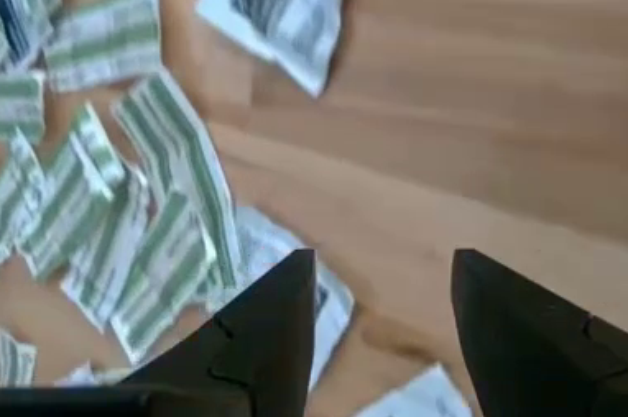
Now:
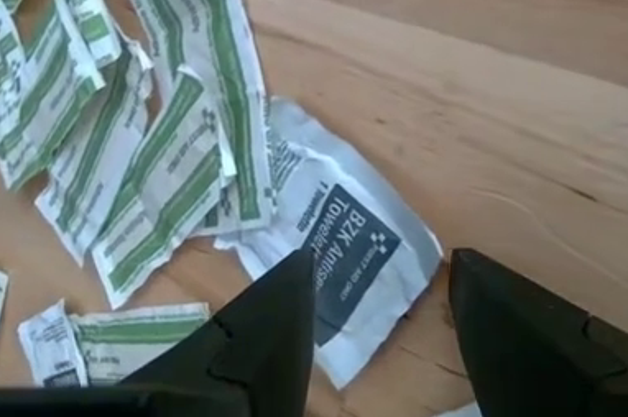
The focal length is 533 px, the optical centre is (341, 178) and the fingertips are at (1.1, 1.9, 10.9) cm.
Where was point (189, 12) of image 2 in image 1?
[173, 144]
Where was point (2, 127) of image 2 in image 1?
[27, 229]
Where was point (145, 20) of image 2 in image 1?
[140, 149]
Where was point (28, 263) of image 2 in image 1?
[55, 336]
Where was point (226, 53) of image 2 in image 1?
[201, 171]
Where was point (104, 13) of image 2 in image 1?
[108, 145]
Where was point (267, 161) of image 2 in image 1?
[237, 246]
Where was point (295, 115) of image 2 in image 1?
[253, 214]
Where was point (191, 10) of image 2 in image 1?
[174, 143]
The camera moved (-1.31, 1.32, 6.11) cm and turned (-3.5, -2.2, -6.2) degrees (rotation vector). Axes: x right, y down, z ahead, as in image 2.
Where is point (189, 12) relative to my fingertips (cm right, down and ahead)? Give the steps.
Same point in image 1: (173, 144)
Lens distortion: small
Corrected for the turn = (173, 144) rotated by (3.5, 2.2, 6.2) degrees = (201, 95)
Shift in y = 95 - 12 = 83 px
Pixels from centre = 95 - 178 = -83 px
Depth = (focal length * move down - pixels from centre * move ahead) / shift = (533 * 1.32 - (-83) * 6.11) / 83 = (703.56 - (-507.13)) / 83 = 1210.69 / 83 = 14.6 cm
Right of the camera = (x - centre x) * depth / focal length = (189 - 341) * 14.6 / 533 = -4.2 cm
Down from the camera = (y - centre y) * depth / focal length = (12 - 178) * 14.6 / 533 = -4.5 cm
Offset = (right, down, depth) - fingertips = (-4.2, -4.5, 14.6) - (1.1, 1.9, 10.9) = (-5.3, -6.4, 3.7) cm
Between the fingers? no
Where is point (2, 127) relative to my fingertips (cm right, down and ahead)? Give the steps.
Same point in image 1: (27, 229)
Lens distortion: small
Corrected for the turn = (27, 229) rotated by (3.5, 2.2, 6.2) degrees = (53, 163)
Shift in x = 53 - 2 = 51 px
Pixels from centre = 53 - 341 = -288 px
Depth = (focal length * move right - pixels from centre * move ahead) / shift = (533 * (-1.31) - (-288) * 6.11) / 51 = (-698.23 - (-1759.68)) / 51 = 1061.45 / 51 = 20.8 cm
Right of the camera: about -13.4 cm
Down from the camera: about -2.0 cm
Offset = (right, down, depth) - fingertips = (-13.4, -2.0, 20.8) - (1.1, 1.9, 10.9) = (-14.5, -3.9, 9.9) cm
Between the fingers? no
